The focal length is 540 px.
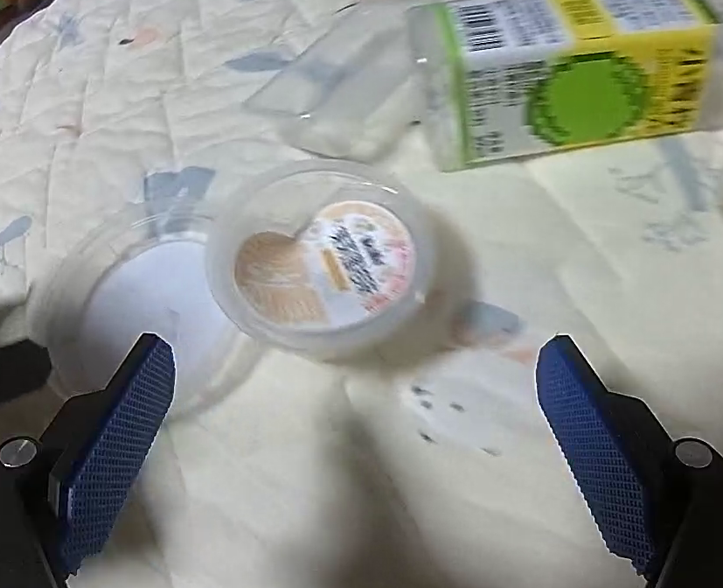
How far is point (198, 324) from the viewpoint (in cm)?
19.6

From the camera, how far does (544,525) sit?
13.6cm

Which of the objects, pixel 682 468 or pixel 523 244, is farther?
pixel 523 244

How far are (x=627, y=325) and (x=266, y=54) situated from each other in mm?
234

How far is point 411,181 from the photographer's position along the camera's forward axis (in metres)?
0.207

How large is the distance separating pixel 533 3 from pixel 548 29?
0.018 m

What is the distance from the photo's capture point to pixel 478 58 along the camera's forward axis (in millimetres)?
158

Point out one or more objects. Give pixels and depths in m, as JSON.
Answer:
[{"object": "labelled lidded cup", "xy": [325, 260], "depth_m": 0.162}]

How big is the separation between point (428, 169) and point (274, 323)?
0.099m

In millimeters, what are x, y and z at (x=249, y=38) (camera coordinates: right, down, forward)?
(-68, -151, 292)

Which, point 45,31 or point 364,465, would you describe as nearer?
point 364,465

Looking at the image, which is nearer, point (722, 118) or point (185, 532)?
point (185, 532)

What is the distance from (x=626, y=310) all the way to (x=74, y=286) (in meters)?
0.226

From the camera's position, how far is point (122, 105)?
29.7 centimetres

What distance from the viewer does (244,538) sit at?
154 mm

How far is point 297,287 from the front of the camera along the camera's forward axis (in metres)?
0.155

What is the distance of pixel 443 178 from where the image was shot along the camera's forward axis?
205mm

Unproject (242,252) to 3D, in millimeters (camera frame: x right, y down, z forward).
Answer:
(-35, -12, 158)
